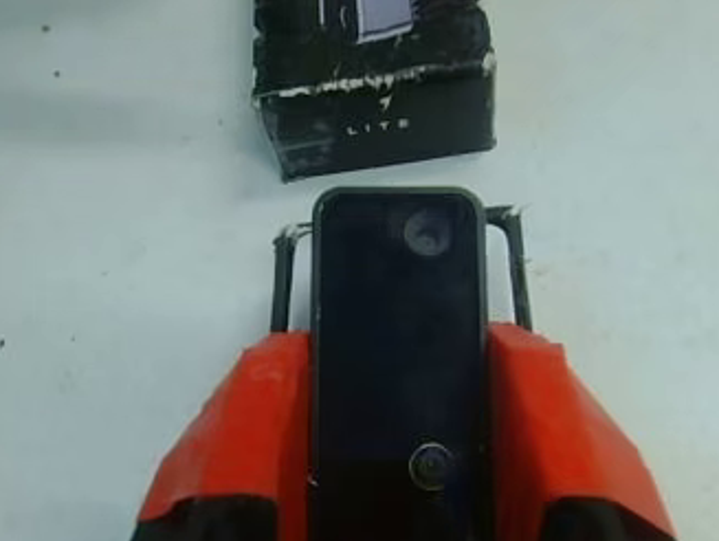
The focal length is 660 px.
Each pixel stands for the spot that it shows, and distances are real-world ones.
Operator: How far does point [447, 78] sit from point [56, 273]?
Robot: ~10.3 cm
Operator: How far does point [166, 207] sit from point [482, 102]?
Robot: ~8.0 cm
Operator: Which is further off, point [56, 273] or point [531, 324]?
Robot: That's point [56, 273].
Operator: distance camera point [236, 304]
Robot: 15.1 cm.
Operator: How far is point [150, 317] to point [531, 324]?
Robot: About 8.5 cm apart.
